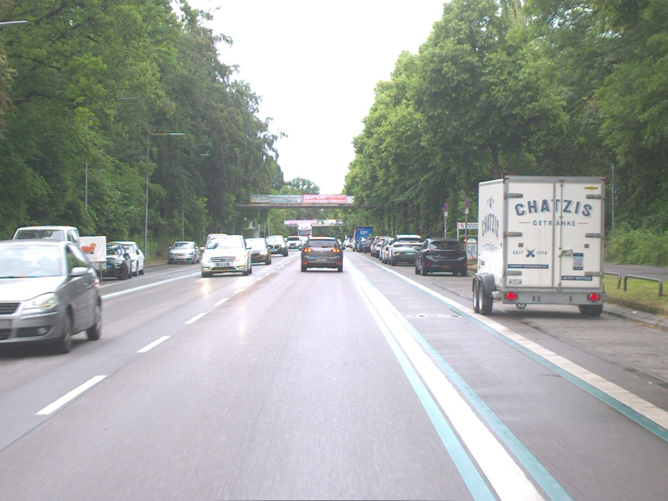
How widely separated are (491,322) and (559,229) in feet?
7.37

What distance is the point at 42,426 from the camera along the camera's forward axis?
1096 centimetres

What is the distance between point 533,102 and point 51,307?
3949 centimetres

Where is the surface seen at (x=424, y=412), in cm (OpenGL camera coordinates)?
(76, -136, -1203)

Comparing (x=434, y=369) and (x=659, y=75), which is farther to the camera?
(x=659, y=75)

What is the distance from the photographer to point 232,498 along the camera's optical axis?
7997 mm

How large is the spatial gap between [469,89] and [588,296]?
104 feet

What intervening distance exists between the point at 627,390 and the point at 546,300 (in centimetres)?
1162

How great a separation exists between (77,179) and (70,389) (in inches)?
1912

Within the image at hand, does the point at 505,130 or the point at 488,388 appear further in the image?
the point at 505,130

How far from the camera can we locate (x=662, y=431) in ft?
35.9

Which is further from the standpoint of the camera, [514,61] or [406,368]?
[514,61]

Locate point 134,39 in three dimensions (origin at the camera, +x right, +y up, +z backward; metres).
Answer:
(-8.00, 8.37, -57.16)

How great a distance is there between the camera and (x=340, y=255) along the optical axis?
58050mm

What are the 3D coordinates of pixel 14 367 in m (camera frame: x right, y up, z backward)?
(-3.58, -1.30, -16.05)

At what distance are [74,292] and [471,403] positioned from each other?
709 cm

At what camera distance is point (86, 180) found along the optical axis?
2465 inches

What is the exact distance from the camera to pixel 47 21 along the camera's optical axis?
54.5 meters

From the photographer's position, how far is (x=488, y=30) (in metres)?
56.7

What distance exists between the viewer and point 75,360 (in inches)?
653

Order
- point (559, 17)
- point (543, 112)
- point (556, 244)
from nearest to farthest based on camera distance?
1. point (556, 244)
2. point (559, 17)
3. point (543, 112)

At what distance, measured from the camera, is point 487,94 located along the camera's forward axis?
186 feet

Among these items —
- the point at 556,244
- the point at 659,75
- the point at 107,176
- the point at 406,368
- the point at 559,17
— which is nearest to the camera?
the point at 406,368
